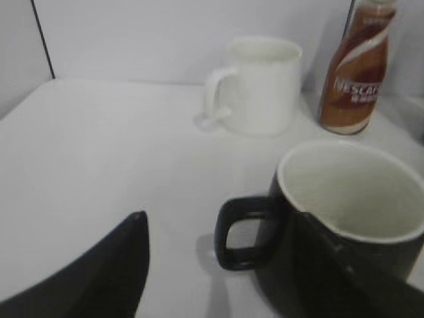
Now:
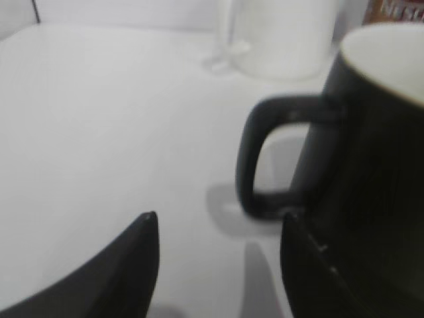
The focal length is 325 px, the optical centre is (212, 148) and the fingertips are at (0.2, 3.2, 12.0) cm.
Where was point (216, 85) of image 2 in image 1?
[205, 141]
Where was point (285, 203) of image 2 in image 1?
[248, 258]
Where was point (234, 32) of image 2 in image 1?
[220, 98]
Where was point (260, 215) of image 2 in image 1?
[230, 267]
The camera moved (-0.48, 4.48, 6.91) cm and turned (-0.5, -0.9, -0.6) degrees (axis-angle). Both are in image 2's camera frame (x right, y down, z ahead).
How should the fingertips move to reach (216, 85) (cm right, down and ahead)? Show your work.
Match in image 1: (205, 141)
Lens distortion: small
Corrected for the turn = (205, 141) rotated by (0.5, 0.9, 0.6) degrees = (210, 138)
Parallax in y = 138 − 85 = 53 px
Pixels from centre = 138 − 148 = -10 px
Depth = (focal length × move down − pixels from centre × move ahead) / parallax = (325 × 4.48 − (-10) × 6.91) / 53 = (1456 − (-69.1)) / 53 = 1525.1 / 53 = 28.8 cm
Right of the camera = (x − centre x) × depth / focal length = (216 − 212) × 28.8 / 325 = 0.4 cm
Down from the camera = (y − centre y) × depth / focal length = (85 − 148) × 28.8 / 325 = -5.6 cm
Offset = (right, down, depth) − fingertips = (0.4, -5.6, 28.8) − (0.2, 3.2, 12.0) = (0.2, -8.8, 16.8) cm
Between the fingers? no
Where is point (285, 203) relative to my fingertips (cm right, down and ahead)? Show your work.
Match in image 1: (248, 258)
Lens distortion: small
Corrected for the turn = (248, 258) rotated by (0.5, 0.9, 0.6) degrees = (252, 255)
Parallax in y = 255 − 203 = 52 px
Pixels from centre = 255 − 148 = 107 px
Depth = (focal length × move down − pixels from centre × move ahead) / parallax = (325 × 4.48 − 107 × 6.91) / 52 = (1456 − 739.37) / 52 = 716.63 / 52 = 13.8 cm
Right of the camera = (x − centre x) × depth / focal length = (285 − 212) × 13.8 / 325 = 3.1 cm
Down from the camera = (y − centre y) × depth / focal length = (203 − 148) × 13.8 / 325 = 2.3 cm
Offset = (right, down, depth) − fingertips = (3.1, 2.3, 13.8) − (0.2, 3.2, 12.0) = (2.9, -0.9, 1.8) cm
Between the fingers? no
